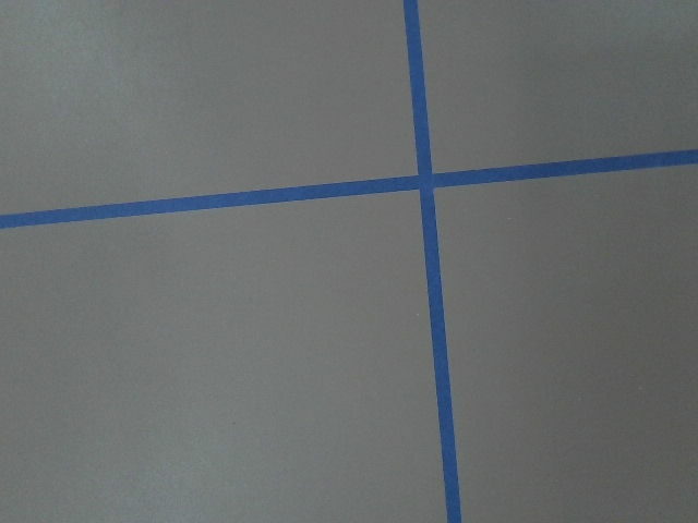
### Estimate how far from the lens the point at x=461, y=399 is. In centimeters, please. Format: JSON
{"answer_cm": 36.7}

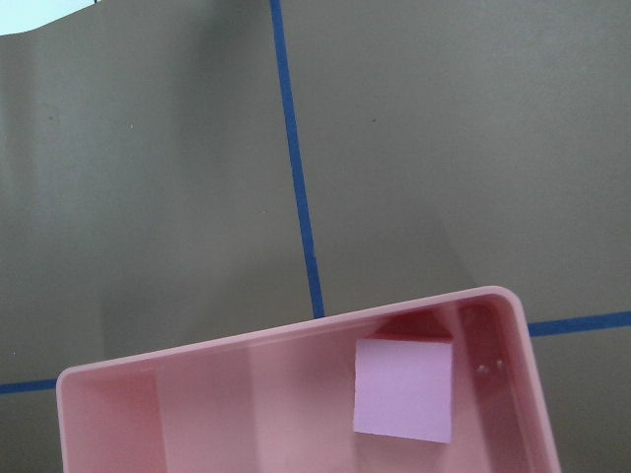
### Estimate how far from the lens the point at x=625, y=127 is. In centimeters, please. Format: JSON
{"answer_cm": 32.8}

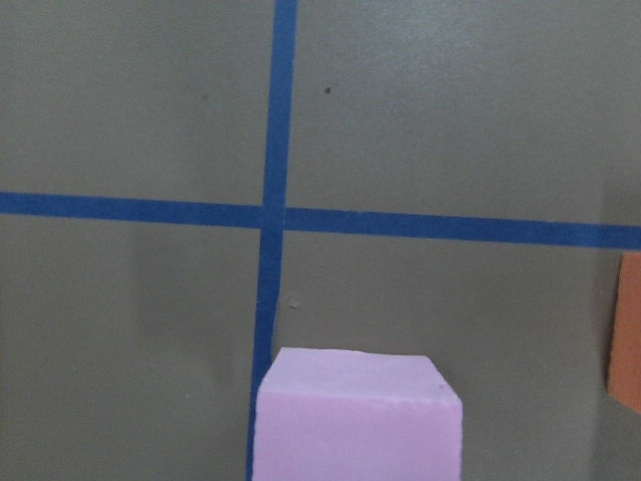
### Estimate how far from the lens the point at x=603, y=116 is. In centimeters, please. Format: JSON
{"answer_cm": 19.6}

